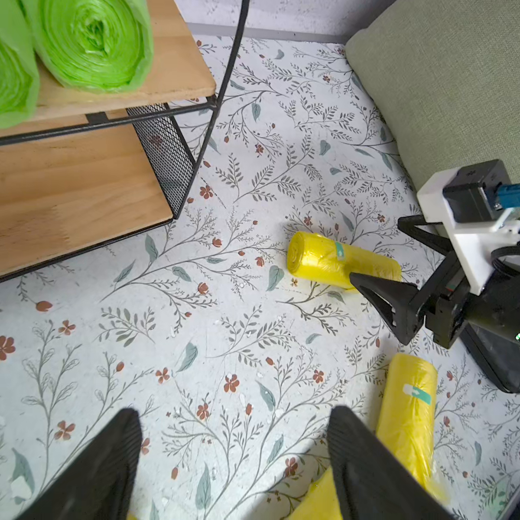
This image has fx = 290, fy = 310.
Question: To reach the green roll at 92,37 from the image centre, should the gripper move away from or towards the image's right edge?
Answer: away from

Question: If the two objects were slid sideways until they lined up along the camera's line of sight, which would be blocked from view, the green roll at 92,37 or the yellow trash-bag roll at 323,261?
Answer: the yellow trash-bag roll

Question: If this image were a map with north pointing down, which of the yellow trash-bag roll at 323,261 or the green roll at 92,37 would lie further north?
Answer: the yellow trash-bag roll

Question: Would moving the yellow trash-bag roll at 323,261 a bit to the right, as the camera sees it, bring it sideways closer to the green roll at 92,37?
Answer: no

